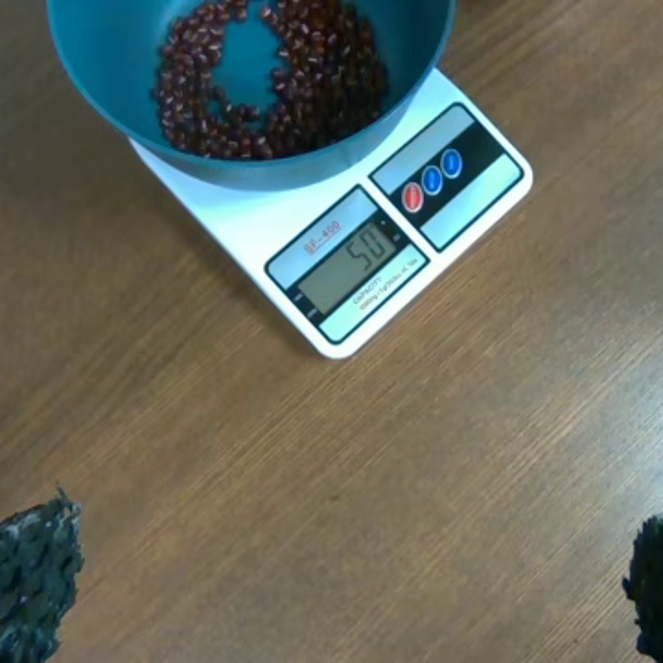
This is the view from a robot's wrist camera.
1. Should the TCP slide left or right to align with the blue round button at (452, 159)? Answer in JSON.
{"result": "right"}
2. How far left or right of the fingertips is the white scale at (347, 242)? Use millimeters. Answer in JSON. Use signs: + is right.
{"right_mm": -10}
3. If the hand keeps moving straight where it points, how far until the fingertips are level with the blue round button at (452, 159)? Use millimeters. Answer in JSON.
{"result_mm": 261}
